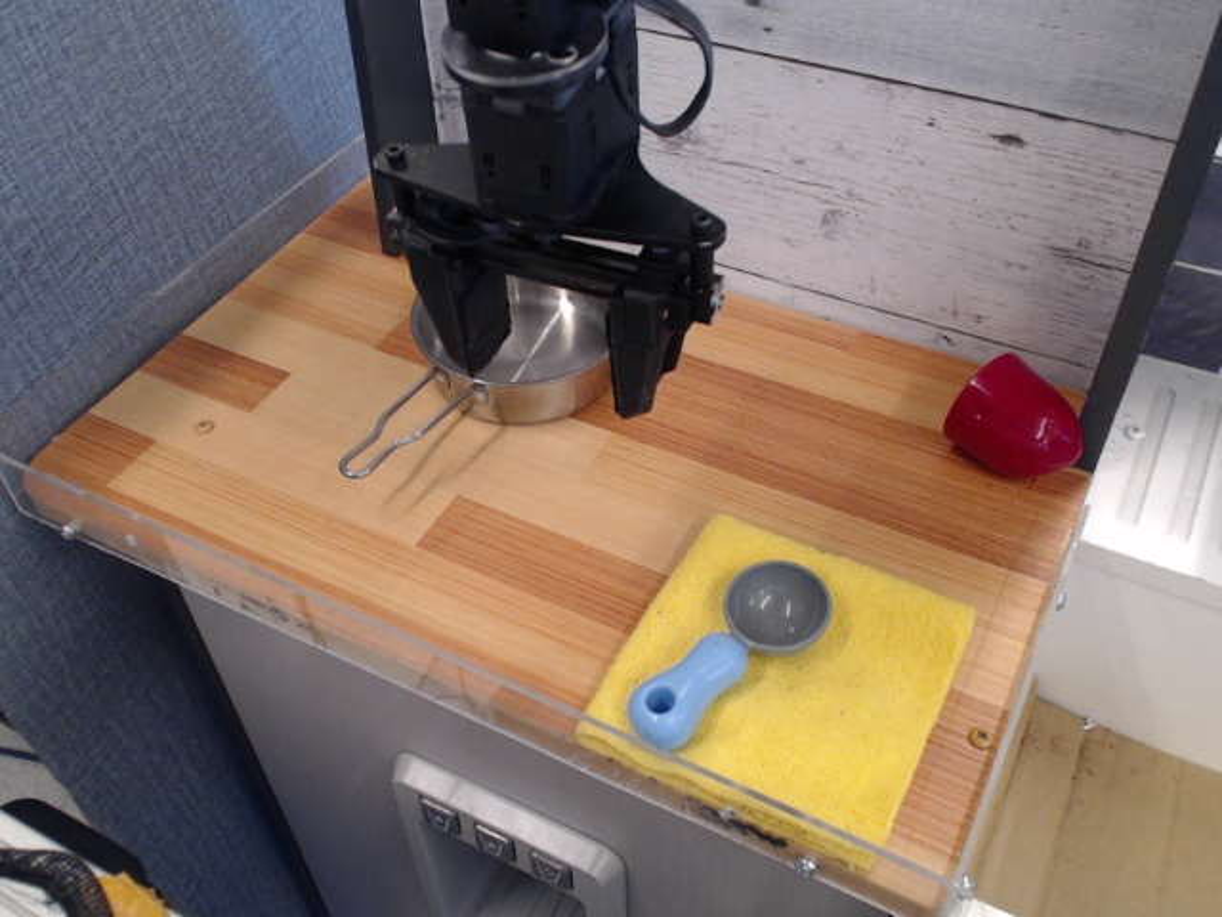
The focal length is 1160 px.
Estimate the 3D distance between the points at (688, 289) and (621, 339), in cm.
2.3
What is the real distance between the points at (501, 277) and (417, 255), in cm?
3.9
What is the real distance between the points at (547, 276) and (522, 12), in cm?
8.3
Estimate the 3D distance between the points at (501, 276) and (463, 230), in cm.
3.1
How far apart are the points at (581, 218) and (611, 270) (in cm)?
1.9
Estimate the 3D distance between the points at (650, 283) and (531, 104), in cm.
5.6
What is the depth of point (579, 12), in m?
0.264
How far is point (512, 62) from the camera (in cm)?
26.6
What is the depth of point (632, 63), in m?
0.303
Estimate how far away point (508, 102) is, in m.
0.276
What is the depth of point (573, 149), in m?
0.283
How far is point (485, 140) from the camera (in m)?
0.288
